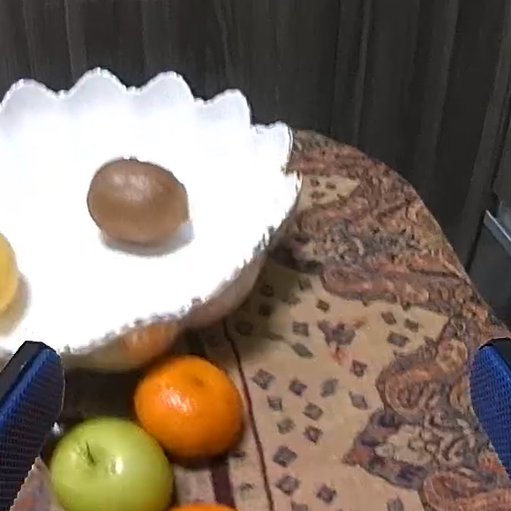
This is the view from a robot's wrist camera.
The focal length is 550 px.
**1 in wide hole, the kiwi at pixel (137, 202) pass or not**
nope

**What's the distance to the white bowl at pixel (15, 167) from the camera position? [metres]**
0.393 m from the camera.

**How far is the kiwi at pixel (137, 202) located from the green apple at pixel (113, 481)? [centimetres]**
Estimated: 18.0 cm.

